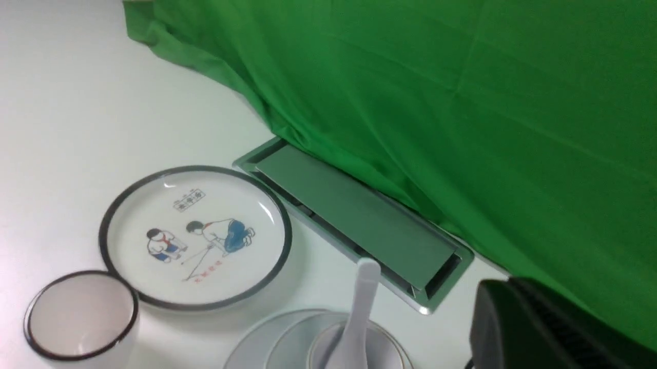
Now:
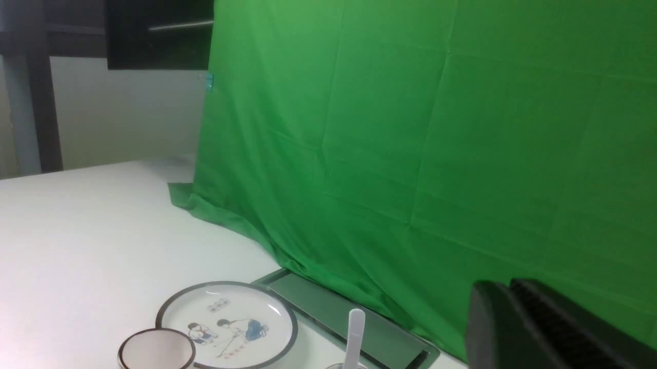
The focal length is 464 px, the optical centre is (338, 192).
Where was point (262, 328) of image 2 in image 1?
[246, 232]
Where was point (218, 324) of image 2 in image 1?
[188, 228]
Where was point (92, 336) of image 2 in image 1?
[16, 256]
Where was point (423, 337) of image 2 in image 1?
[454, 235]
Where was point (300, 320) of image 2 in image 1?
[295, 216]
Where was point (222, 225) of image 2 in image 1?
[196, 70]
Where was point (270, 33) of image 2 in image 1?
out of view
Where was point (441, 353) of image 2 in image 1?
[476, 257]
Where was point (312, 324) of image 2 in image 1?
[310, 221]
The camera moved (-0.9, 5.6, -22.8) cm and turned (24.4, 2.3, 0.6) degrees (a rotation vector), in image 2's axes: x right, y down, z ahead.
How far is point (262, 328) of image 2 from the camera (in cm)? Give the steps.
Same point in image 1: (246, 232)
Lens distortion: small
Without the rotation = (246, 232) rotated by (-24.4, -2.3, -0.6) degrees = (213, 456)
Shift in y = 456 - 328 = 128 px
Pixels from centre = 456 - 192 = 264 px
Depth = (focal length × move down - pixels from centre × move ahead) / shift = (464 × 5.6 - 264 × (-22.8)) / 128 = (2598.4 - (-6019.2)) / 128 = 8617.6 / 128 = 67.3 cm
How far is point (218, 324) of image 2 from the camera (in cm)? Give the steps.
Same point in image 1: (188, 228)
Lens distortion: small
Without the rotation = (188, 228) rotated by (-24.4, -2.3, -0.6) degrees = (146, 452)
Shift in y = 452 - 324 = 128 px
Pixels from centre = 452 - 192 = 260 px
Depth = (focal length × move down - pixels from centre × move ahead) / shift = (464 × 5.6 - 260 × (-22.8)) / 128 = (2598.4 - (-5928)) / 128 = 8526.4 / 128 = 66.6 cm
